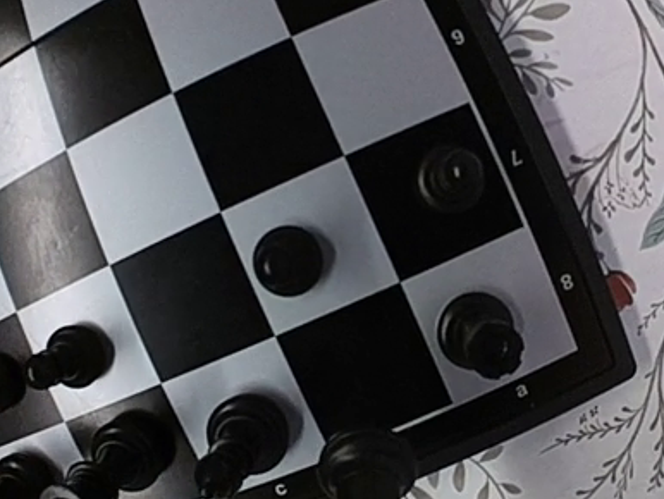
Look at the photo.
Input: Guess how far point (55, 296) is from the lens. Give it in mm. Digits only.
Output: 139
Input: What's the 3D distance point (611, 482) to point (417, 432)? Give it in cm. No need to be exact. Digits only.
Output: 7
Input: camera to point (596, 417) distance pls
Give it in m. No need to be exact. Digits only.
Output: 0.15
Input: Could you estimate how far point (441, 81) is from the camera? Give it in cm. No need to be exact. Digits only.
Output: 13
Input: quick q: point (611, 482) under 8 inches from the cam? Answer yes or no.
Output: yes
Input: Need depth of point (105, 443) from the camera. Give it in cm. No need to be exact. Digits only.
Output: 13
